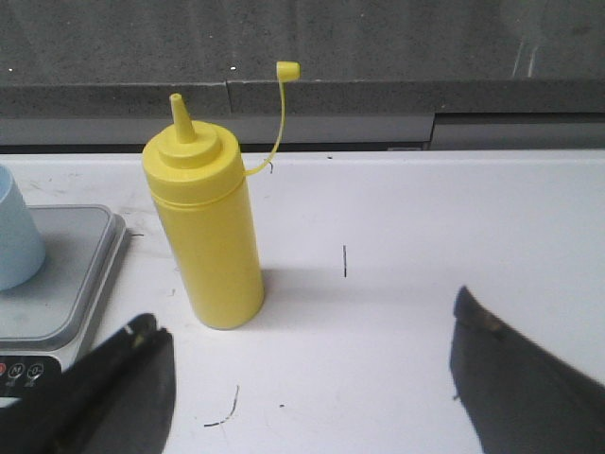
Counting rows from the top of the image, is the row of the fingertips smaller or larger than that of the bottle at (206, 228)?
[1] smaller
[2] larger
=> 2
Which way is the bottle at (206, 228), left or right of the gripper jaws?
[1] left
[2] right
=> 1
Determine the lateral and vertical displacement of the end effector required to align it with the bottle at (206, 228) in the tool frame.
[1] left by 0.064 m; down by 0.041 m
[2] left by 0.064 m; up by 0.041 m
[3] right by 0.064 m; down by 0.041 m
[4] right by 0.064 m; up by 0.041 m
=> 1
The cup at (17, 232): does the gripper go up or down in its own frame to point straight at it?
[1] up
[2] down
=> 2
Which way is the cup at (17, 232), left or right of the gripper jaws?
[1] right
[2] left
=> 2
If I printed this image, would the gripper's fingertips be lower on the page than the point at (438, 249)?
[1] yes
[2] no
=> 1
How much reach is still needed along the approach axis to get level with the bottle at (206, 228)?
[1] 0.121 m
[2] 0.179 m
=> 2
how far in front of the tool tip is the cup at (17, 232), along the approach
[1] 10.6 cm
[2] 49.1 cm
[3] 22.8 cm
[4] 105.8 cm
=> 3
